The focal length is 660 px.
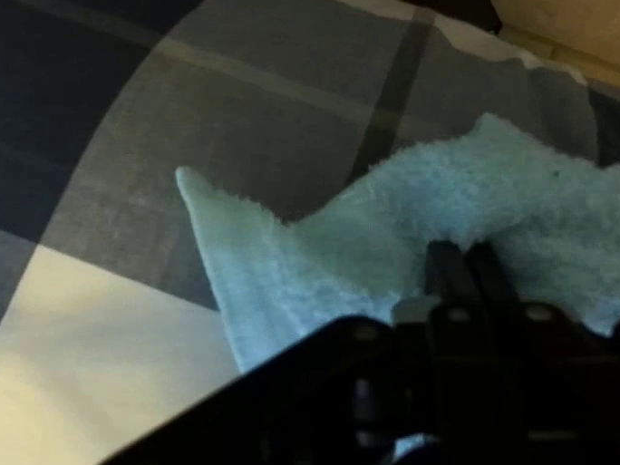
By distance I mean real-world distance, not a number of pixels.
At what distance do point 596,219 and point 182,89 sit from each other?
4.89 inches

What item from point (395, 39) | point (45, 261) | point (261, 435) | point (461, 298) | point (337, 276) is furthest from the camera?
point (395, 39)

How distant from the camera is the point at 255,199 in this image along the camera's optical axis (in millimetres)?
193

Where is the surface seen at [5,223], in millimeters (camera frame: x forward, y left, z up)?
(189, 84, 3)

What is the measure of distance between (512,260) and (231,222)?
2.80 inches

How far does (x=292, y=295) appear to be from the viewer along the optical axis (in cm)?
16.7

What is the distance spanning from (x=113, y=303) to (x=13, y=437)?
41 millimetres

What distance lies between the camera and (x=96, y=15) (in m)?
0.21

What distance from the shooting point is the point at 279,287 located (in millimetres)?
168

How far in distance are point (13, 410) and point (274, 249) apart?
0.263 ft

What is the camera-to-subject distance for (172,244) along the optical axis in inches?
7.43

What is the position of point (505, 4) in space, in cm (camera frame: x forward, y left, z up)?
(104.1, -31.4, 36.7)

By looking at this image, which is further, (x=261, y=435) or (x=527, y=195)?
(x=527, y=195)

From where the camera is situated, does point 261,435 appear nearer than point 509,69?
Yes

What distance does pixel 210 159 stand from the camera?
0.20 metres

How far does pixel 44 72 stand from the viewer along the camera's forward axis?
0.661 feet

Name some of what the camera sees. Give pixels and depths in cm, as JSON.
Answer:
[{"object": "small towel", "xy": [574, 247], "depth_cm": 15.6}]

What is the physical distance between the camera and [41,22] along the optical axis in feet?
0.68
